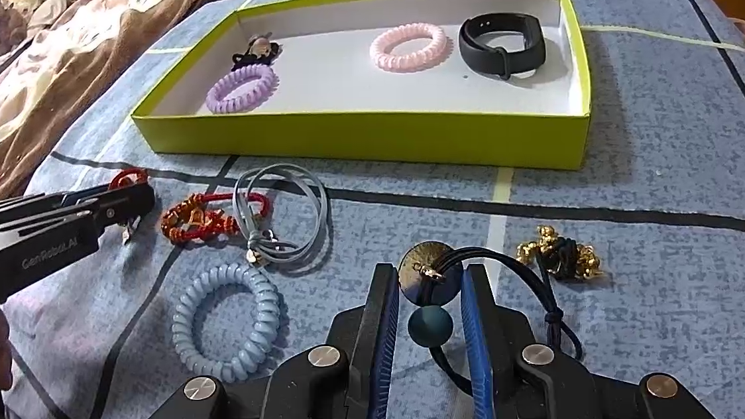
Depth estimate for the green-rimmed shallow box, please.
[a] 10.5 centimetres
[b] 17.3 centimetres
[b] 17.3 centimetres

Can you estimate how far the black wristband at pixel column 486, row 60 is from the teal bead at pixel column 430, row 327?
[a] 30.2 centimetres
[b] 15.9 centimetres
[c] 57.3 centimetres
[b] 15.9 centimetres

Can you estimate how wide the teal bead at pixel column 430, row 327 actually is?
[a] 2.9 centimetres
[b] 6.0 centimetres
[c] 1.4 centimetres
[c] 1.4 centimetres

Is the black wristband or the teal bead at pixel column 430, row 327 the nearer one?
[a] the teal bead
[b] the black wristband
[a] the teal bead

